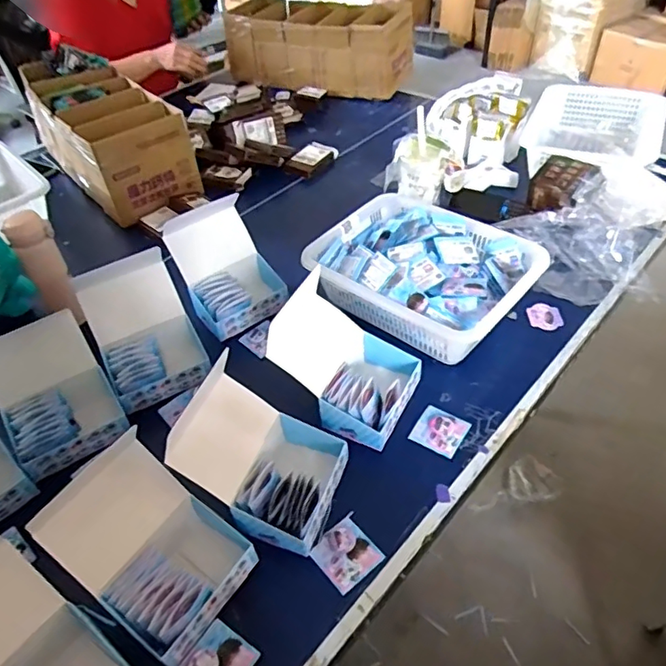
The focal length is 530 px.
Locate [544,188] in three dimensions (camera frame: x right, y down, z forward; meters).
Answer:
(0.432, -0.296, 1.107)

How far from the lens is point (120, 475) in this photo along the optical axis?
60.8cm

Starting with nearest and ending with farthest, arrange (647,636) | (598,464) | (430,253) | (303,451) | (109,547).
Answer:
1. (109,547)
2. (303,451)
3. (430,253)
4. (647,636)
5. (598,464)

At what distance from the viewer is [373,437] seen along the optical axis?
74.1cm

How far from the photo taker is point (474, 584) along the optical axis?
1.32m

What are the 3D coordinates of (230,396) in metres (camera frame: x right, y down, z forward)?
(-0.134, 0.084, 0.700)

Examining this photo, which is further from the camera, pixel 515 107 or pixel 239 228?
pixel 515 107

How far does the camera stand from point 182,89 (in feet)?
6.02

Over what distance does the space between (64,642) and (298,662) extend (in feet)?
0.84

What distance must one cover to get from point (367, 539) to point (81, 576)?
1.080ft

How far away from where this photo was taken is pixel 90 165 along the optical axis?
3.917 feet

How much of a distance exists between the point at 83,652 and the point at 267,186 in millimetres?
1053

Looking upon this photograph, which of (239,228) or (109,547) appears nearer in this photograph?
(109,547)

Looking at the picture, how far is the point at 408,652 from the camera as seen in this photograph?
1.24 metres

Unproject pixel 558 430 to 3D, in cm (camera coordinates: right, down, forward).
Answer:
(65.8, 28.6, 157.2)

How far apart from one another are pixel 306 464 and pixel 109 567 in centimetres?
25.7

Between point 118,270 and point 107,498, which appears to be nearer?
point 107,498

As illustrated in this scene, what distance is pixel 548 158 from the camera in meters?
1.14

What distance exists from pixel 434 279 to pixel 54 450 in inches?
24.64

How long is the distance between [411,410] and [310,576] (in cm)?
28.3

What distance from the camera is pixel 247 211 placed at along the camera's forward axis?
4.210 ft

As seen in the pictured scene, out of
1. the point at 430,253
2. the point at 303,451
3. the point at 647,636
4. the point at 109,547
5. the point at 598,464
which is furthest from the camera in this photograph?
the point at 598,464

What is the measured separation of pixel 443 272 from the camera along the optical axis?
0.89 m
